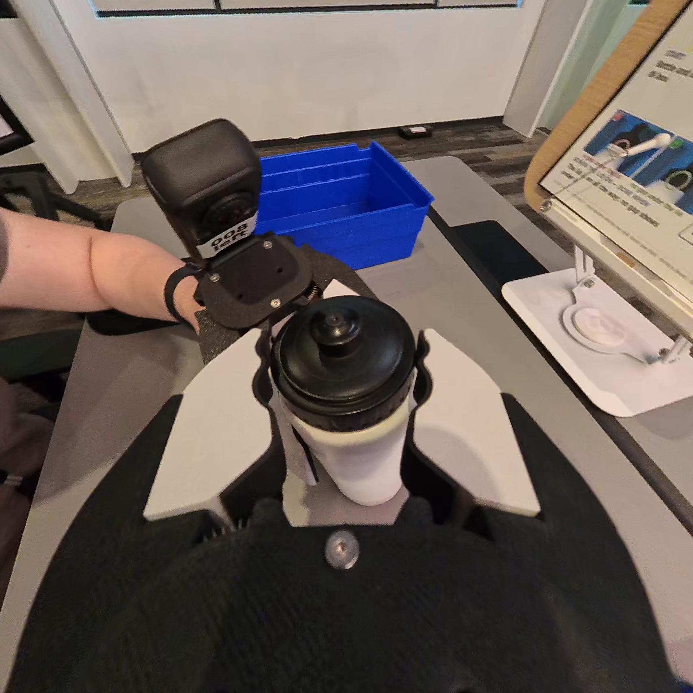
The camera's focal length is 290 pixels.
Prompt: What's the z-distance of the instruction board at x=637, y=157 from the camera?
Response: about 26.7 cm

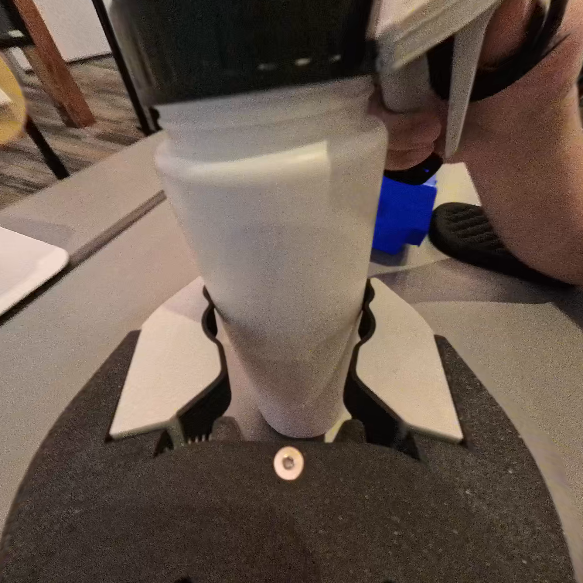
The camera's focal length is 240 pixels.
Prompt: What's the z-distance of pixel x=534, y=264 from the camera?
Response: about 27.5 cm

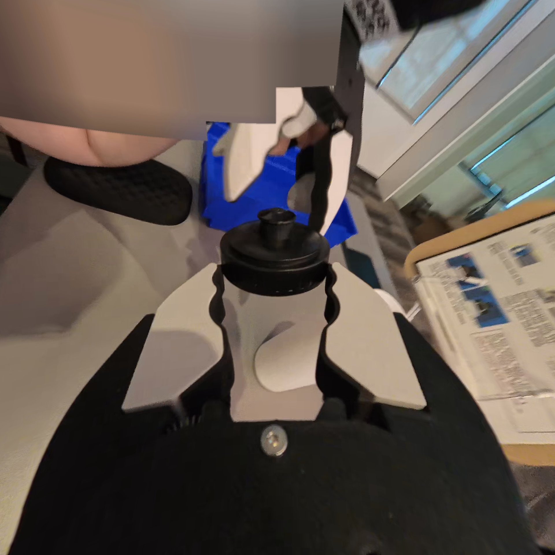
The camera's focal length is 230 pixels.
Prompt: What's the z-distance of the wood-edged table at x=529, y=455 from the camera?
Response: about 28.5 cm

